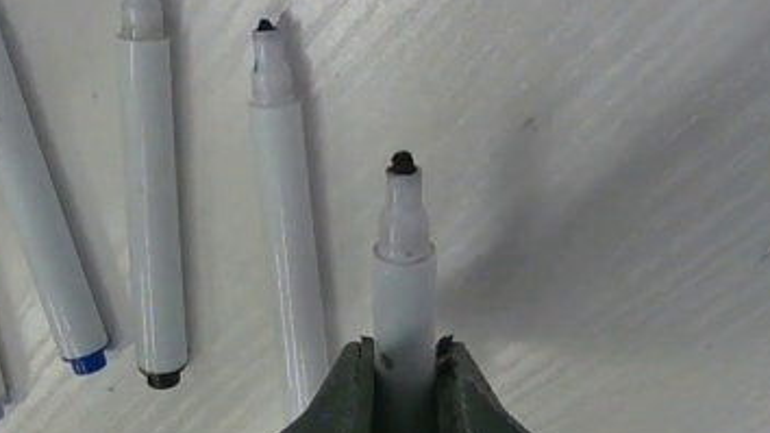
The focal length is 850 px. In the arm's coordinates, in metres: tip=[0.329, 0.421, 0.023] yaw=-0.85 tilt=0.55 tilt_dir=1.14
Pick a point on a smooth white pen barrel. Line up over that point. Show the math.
Smooth white pen barrel: pixel (403, 255)
Going straight down, the gripper lands at: (409, 353)
Offset right in the picture ~ 0.004 m
Offset up in the picture ~ 0.026 m
Picture right, in the arm's axes = (cos(yaw), sin(yaw)) = (cos(-0.85), sin(-0.85)) = (0.660, -0.751)
Picture up, in the arm's axes = (-sin(yaw), cos(yaw)) = (0.751, 0.660)
Move = offset right * picture right + offset up * picture up = 0.004 * (0.660, -0.751) + 0.026 * (0.751, 0.660) = (0.022, 0.014) m
New position = tip + move = (0.329, 0.421) + (0.022, 0.014) = (0.351, 0.435) m
Length of the move = sqrt(0.022**2 + 0.014**2) = 0.026 m
Already lined up (within 0.02 m)? 0.026 >= 0.02, so no
